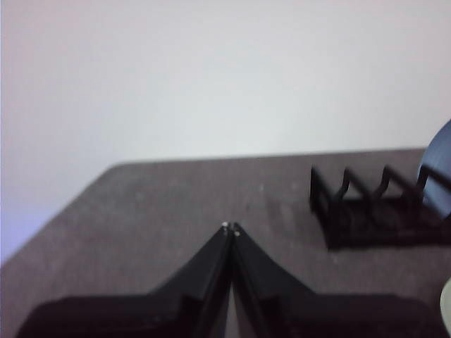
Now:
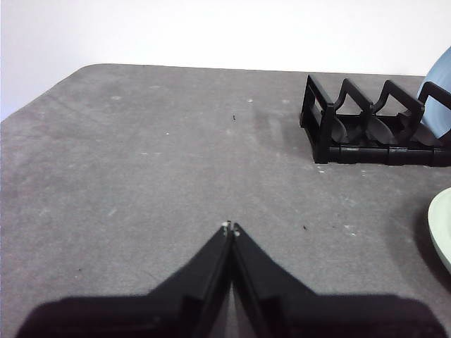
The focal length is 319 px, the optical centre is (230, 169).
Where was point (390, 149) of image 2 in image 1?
[398, 234]
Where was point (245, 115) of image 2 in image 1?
[258, 204]
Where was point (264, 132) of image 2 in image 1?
[277, 220]
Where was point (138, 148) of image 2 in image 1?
[162, 247]
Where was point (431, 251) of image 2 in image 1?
out of view
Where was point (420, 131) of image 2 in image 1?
[424, 213]
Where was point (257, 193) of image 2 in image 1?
hidden
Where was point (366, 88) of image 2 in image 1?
[369, 169]
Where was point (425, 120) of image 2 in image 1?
[429, 197]
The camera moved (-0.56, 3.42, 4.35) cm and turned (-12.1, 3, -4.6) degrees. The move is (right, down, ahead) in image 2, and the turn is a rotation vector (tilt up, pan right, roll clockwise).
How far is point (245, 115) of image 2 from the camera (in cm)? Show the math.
Same point in image 1: (258, 204)
Lens distortion: small
Corrected for the turn = (258, 204) rotated by (12.1, -3, 4.6) degrees = (241, 138)
Shift in y = 138 − 115 = 23 px
Pixels from centre = 138 − 169 = -31 px
Depth = (focal length × move down − pixels from centre × move ahead) / shift = (319 × 3.42 − (-31) × 4.35) / 23 = (1090.98 − (-134.85)) / 23 = 1225.83 / 23 = 53.3 cm
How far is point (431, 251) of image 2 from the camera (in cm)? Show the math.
Same point in image 1: out of view, so can't triangulate
Depth by eye ≈ 29.5 cm
